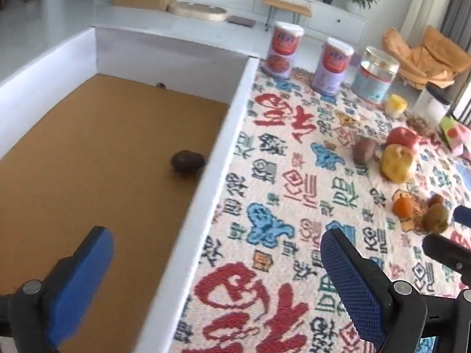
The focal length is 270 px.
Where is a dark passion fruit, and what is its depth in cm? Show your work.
Position in the image: (187, 163)
Edge pixels: (184, 177), (191, 151)
Size in the image = √((191 − 184)² + (177 − 151)²) = 27 px
True size ≈ 3.4 cm
Depth = focal length × true size ÷ size in the image = 270 × 3.4 ÷ 27 = 34.0 cm
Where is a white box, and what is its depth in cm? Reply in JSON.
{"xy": [219, 166], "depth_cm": 22.7}
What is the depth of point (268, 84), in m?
0.546
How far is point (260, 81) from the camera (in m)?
0.551
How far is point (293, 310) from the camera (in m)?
0.233
